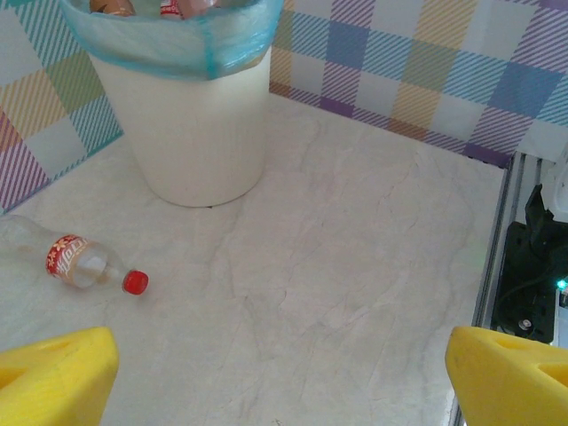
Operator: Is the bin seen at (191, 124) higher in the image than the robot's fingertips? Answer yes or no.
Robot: yes
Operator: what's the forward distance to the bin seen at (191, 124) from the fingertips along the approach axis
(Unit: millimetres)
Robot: 388 mm
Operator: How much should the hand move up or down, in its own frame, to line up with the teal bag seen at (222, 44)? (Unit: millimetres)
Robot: up 73 mm
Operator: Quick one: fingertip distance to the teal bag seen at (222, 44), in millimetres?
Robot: 362 mm
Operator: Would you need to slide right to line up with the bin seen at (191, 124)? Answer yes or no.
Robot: no
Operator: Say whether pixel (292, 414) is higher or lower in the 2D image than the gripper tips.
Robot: lower
